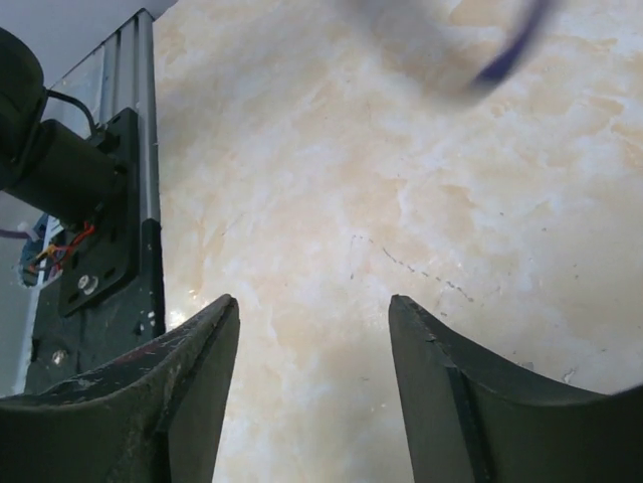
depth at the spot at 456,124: 21.5cm
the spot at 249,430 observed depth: 19.7cm
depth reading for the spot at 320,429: 18.0cm
